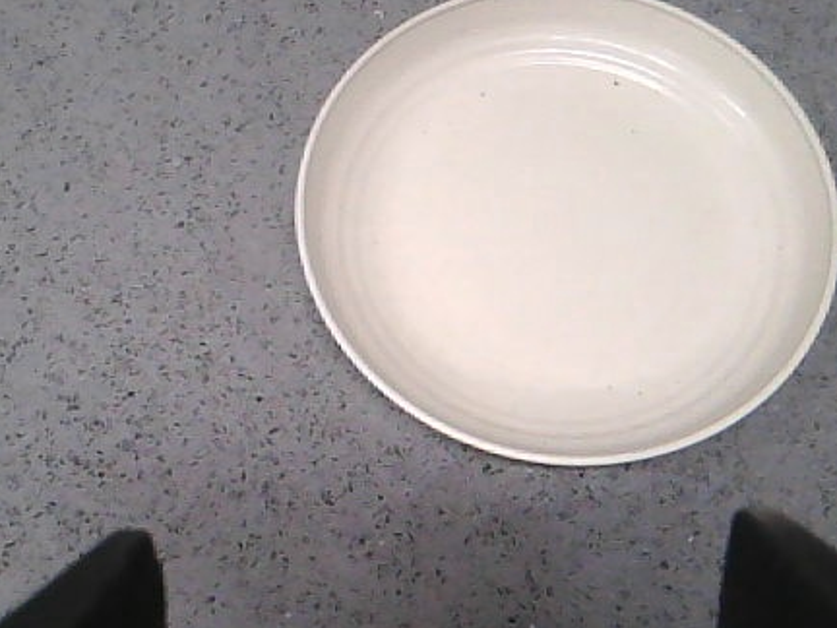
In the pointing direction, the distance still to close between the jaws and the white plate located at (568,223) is 10.1 inches.
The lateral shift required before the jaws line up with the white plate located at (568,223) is 2.1 inches right.
